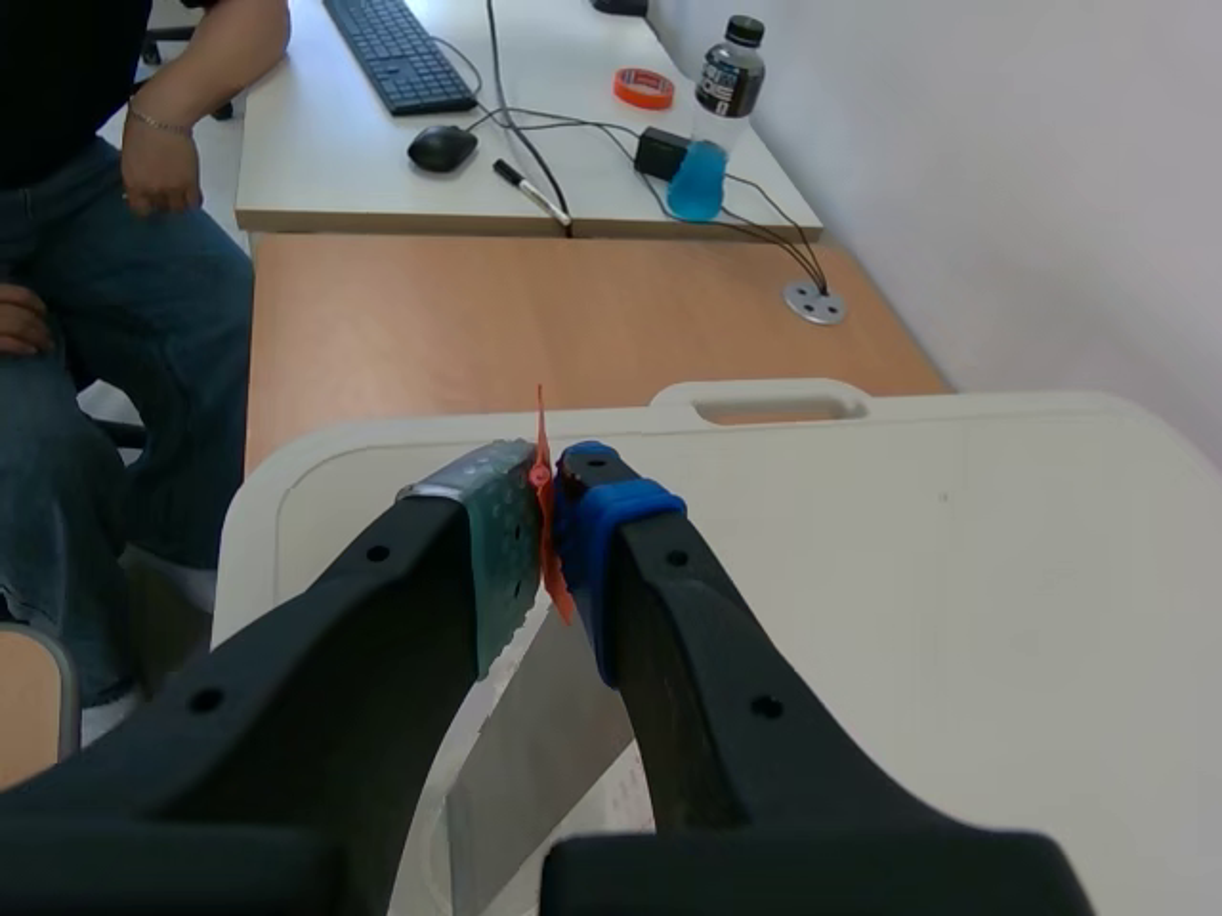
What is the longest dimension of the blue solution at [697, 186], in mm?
Somewhere around 88 mm.
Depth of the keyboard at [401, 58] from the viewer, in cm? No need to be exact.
Roughly 99 cm.
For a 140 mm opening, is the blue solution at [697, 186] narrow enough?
Yep
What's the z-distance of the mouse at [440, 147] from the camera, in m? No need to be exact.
Roughly 0.85 m.
